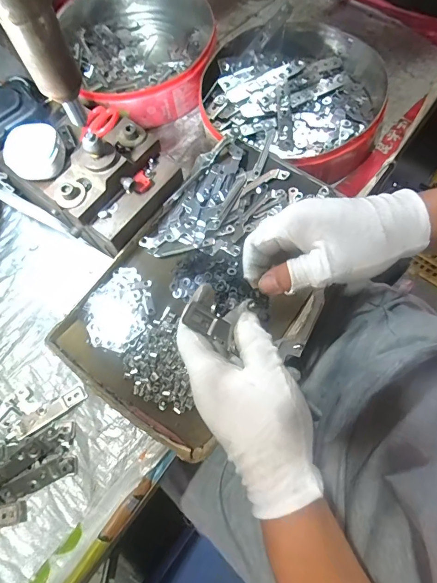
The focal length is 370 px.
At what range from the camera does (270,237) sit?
27.3 cm

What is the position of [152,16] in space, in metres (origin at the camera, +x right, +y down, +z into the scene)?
(-0.108, -0.450, 0.599)

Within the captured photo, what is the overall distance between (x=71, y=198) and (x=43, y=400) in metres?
0.225

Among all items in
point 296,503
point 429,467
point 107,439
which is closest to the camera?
point 296,503

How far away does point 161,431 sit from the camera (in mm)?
325

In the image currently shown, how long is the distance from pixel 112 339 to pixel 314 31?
52.0 cm

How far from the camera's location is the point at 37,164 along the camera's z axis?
0.374 metres

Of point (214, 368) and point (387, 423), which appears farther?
point (387, 423)

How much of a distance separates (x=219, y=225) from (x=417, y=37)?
0.487 m

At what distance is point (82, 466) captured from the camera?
0.387 m

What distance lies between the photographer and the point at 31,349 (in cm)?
43.5

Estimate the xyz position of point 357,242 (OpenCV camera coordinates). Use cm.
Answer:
(9.6, -3.4, 25.3)

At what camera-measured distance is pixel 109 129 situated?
0.390m

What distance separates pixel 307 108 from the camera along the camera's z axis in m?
0.523

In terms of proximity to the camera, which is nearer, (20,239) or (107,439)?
(107,439)

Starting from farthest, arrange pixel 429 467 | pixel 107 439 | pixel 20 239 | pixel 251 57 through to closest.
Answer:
1. pixel 251 57
2. pixel 20 239
3. pixel 107 439
4. pixel 429 467

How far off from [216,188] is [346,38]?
321 millimetres

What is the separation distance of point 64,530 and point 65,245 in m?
0.324

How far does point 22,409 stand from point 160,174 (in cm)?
29.6

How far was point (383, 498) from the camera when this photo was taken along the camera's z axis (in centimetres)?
29.6

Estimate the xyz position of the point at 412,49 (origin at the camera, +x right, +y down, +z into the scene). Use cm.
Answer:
(30.4, -38.0, 57.4)

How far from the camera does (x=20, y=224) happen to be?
0.487m

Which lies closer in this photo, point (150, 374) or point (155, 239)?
point (150, 374)
